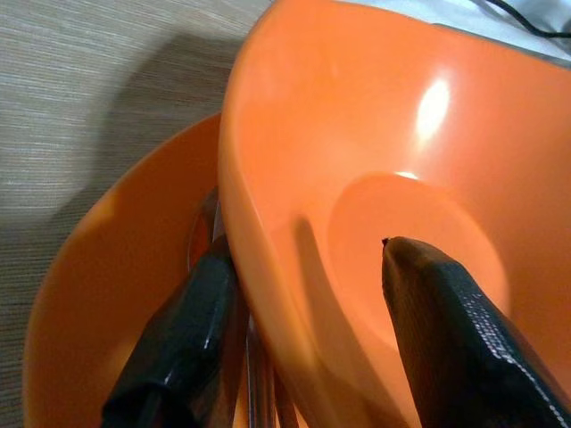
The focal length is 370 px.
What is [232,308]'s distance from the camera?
0.227 ft

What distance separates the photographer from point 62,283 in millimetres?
95

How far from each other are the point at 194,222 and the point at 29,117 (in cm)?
7.9

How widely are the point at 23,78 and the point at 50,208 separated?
0.06 m

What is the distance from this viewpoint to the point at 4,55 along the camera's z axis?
13.8 cm

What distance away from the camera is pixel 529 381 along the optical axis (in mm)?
56

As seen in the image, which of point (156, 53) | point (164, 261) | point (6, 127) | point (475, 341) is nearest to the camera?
point (475, 341)

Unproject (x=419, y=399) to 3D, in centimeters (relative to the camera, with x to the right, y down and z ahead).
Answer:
(2.8, 3.9, 7.5)

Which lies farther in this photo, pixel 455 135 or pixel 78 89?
pixel 455 135

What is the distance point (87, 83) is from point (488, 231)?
7.59 inches

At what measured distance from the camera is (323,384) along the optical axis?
6.4 cm

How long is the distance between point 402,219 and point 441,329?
9.8 centimetres

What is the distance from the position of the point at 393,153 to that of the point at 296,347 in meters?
0.12

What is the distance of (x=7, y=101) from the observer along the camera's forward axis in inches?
5.18

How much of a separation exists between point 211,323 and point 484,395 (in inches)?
1.83

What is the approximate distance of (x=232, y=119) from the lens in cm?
8.2

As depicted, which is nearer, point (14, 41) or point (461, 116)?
point (14, 41)

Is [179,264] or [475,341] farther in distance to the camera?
[179,264]

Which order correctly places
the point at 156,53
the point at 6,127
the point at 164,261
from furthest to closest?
the point at 156,53 > the point at 6,127 > the point at 164,261

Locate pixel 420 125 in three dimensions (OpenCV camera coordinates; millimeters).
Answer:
(62, -42, 167)

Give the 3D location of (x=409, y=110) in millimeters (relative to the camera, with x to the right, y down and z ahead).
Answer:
(55, -48, 163)

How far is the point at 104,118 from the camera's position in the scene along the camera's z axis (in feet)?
0.47

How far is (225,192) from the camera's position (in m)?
0.07
